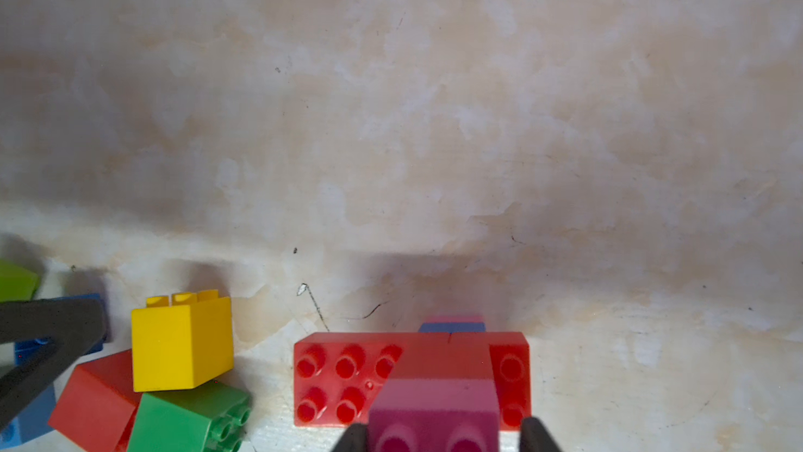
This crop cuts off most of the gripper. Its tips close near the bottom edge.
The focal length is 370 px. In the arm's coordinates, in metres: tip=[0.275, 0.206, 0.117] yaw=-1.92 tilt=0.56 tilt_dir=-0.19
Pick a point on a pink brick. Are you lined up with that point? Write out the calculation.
Pink brick: at (433, 418)
Spot straight below the gripper: (445, 443)
Error right in the image: about -0.002 m
Error up in the image: about 0.010 m
Image right, in the arm's axes = (cos(yaw), sin(yaw)) = (cos(-1.92), sin(-1.92)) = (-0.342, -0.940)
Image up, in the arm's axes = (-sin(yaw), cos(yaw)) = (0.940, -0.342)
Move = error right * image right + error up * image up = -0.002 * (-0.342, -0.940) + 0.010 * (0.940, -0.342) = (0.010, -0.002) m
New position = tip + move = (0.275, 0.206) + (0.010, -0.002) = (0.285, 0.204) m
Distance to move = sqrt(0.010^2 + (-0.002)^2) = 0.010 m
Lined up (within 0.02 m)? 0.010 < 0.02, so yes
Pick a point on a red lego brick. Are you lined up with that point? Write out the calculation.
Red lego brick: at (95, 408)
Spot straight below the gripper: (445, 443)
Error right in the image: about -0.183 m
Error up in the image: about -0.024 m (as if seen from straight overhead; perspective puts the point's pixel above the landing spot)
Image right, in the arm's axes = (cos(yaw), sin(yaw)) = (cos(-1.92), sin(-1.92)) = (-0.342, -0.940)
Image up, in the arm's axes = (-sin(yaw), cos(yaw)) = (0.940, -0.342)
Move = error right * image right + error up * image up = -0.183 * (-0.342, -0.940) + (-0.024) * (0.940, -0.342) = (0.040, 0.180) m
New position = tip + move = (0.275, 0.206) + (0.040, 0.180) = (0.315, 0.386) m
Distance to move = sqrt(0.040^2 + 0.180^2) = 0.184 m
Lined up (within 0.02 m)? 0.184 >= 0.02, so no
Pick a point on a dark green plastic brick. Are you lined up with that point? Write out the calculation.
Dark green plastic brick: at (186, 435)
Spot straight below the gripper: (445, 443)
Error right in the image: about -0.134 m
Error up in the image: about -0.034 m (as if seen from straight overhead; perspective puts the point's pixel above the landing spot)
Image right, in the arm's axes = (cos(yaw), sin(yaw)) = (cos(-1.92), sin(-1.92)) = (-0.342, -0.940)
Image up, in the arm's axes = (-sin(yaw), cos(yaw)) = (0.940, -0.342)
Move = error right * image right + error up * image up = -0.134 * (-0.342, -0.940) + (-0.034) * (0.940, -0.342) = (0.014, 0.138) m
New position = tip + move = (0.275, 0.206) + (0.014, 0.138) = (0.289, 0.344) m
Distance to move = sqrt(0.014^2 + 0.138^2) = 0.139 m
Lined up (within 0.02 m)? 0.139 >= 0.02, so no
